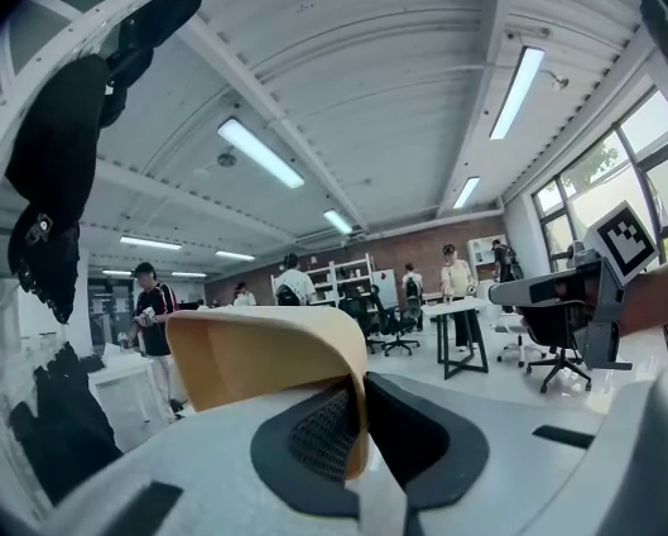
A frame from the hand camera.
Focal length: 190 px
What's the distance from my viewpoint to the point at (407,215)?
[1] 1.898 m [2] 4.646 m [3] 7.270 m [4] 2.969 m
[2]
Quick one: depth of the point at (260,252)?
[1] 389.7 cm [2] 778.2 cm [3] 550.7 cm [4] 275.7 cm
[3]
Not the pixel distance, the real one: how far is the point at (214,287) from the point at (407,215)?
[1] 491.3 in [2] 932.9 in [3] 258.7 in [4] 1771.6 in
[3]
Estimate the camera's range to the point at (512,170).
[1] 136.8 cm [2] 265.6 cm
[2]
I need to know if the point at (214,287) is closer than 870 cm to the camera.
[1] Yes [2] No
[1]
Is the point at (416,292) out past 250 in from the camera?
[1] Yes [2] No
[2]
